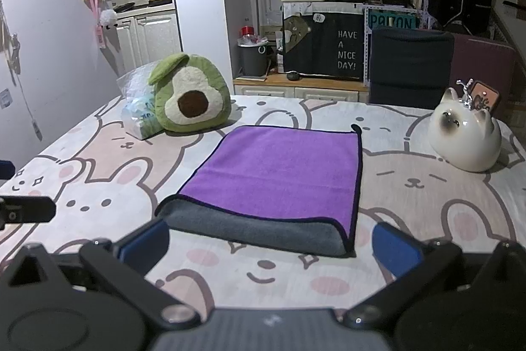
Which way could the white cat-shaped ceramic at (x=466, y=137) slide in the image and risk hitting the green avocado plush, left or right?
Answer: left
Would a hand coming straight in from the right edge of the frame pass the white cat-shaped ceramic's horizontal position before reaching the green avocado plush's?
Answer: yes
